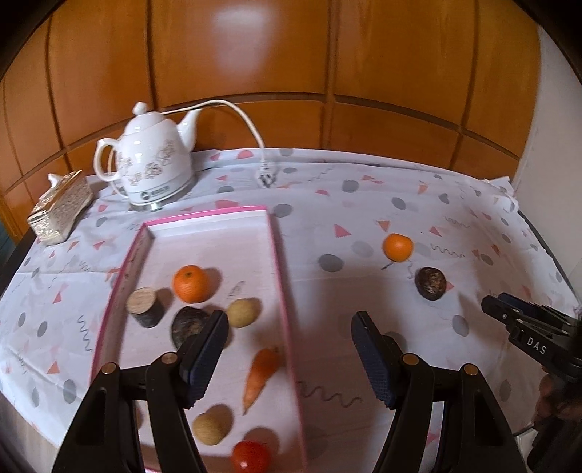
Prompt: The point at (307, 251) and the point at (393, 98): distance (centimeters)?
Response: 41.3 cm

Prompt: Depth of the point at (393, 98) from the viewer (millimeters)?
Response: 368 mm

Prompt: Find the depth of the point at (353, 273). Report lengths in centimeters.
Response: 25.4 cm

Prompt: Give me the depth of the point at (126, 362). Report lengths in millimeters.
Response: 160 mm

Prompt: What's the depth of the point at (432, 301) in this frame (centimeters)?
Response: 22.6 cm

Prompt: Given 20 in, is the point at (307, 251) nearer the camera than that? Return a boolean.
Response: true

